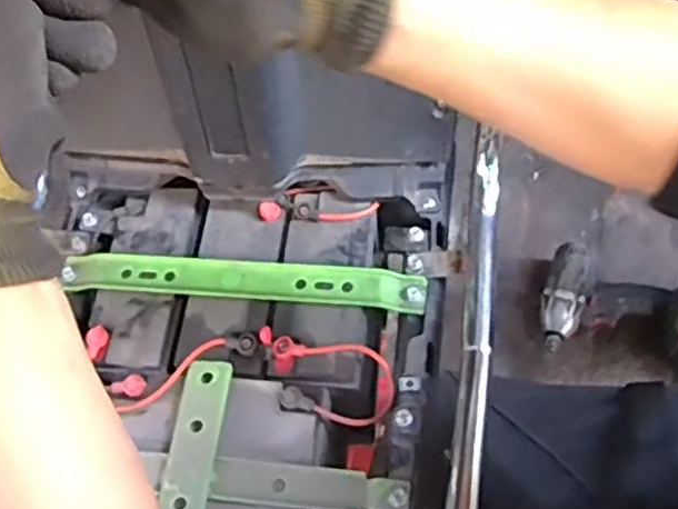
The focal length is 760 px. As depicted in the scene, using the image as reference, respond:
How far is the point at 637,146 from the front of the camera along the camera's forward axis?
34.1 cm

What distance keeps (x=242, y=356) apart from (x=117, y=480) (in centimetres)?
25.7

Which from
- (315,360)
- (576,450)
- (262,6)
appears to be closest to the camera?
(262,6)

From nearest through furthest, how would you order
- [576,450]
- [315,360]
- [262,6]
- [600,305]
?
1. [262,6]
2. [315,360]
3. [576,450]
4. [600,305]

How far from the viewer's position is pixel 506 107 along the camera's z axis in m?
0.34

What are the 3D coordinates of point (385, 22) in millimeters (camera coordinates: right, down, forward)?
(19, -98, 320)

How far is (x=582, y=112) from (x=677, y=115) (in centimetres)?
3.9

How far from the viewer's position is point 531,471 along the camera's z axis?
66.7 cm

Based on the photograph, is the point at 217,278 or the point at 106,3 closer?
the point at 106,3

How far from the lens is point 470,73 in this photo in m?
0.33

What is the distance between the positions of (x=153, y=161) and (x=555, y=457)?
447 millimetres

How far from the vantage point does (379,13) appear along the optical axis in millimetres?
317

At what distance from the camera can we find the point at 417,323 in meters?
0.63

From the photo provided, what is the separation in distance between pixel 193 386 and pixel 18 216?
1.010 feet

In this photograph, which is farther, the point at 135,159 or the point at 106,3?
the point at 135,159

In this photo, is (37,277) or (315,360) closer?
(37,277)

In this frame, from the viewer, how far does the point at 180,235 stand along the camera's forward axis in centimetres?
68.3

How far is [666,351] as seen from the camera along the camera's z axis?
0.99 meters

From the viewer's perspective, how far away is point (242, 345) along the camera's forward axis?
61.7 centimetres

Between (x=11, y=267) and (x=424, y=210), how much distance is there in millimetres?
421

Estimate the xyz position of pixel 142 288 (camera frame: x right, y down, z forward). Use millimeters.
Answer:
(-170, 29, 653)

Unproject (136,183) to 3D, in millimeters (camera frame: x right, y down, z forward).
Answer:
(-188, -65, 697)

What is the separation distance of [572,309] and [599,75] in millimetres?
711
